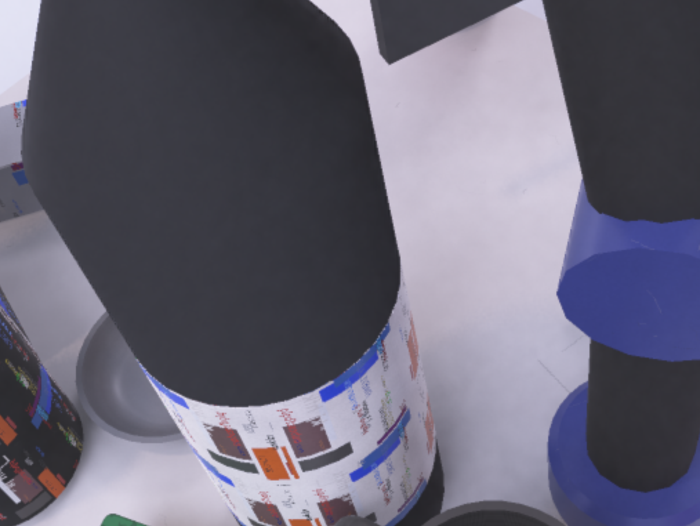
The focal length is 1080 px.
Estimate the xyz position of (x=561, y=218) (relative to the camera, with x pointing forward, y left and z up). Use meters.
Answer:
(0.522, -0.102, 0.021)

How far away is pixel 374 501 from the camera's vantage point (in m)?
0.379

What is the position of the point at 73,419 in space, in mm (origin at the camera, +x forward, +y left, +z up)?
(479, 122, -69)

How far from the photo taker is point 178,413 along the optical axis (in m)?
0.333

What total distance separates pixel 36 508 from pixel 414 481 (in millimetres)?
174

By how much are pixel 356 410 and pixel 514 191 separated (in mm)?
236

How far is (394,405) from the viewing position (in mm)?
347

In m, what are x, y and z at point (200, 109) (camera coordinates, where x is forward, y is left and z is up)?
(0.234, 0.032, 0.033)

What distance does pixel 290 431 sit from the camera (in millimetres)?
322

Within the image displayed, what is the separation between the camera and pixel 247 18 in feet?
0.773

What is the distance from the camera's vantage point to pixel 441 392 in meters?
0.477

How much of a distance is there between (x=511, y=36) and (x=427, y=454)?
0.286m

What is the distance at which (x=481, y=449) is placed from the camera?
1.504 ft

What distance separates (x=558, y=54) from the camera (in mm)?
249

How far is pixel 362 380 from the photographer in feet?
1.050
